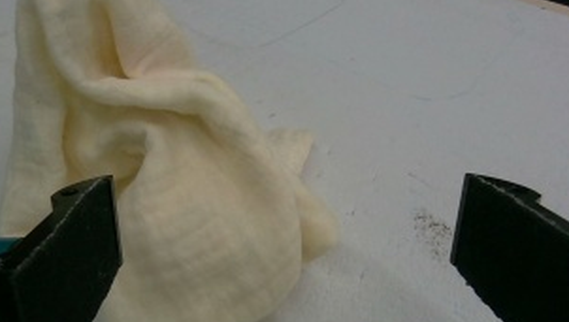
I want to know how far point (166,209) is from the camera. No need to be exact.
around 129 mm
The cloth at (155,172) is how far from the camera? No need to be exact.
around 133 mm
What's the camera's distance to point (53,31)? No need to be exact.
around 122 mm
